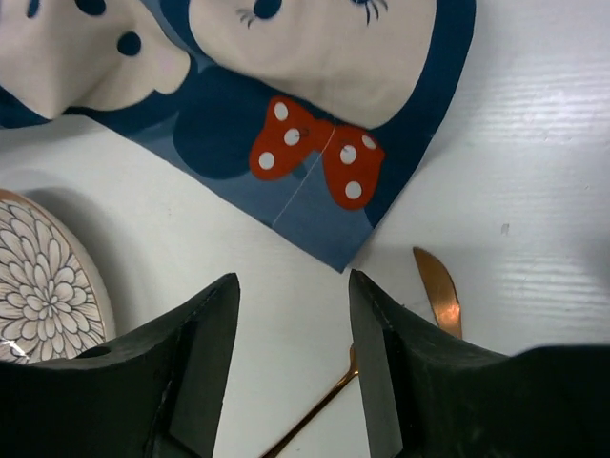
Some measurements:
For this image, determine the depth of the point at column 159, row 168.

25.7 cm

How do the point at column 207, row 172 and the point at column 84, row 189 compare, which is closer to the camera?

the point at column 207, row 172

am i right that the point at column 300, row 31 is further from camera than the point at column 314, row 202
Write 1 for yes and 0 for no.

0

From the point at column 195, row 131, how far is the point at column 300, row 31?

9.9 cm

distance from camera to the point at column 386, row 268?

21.4 cm

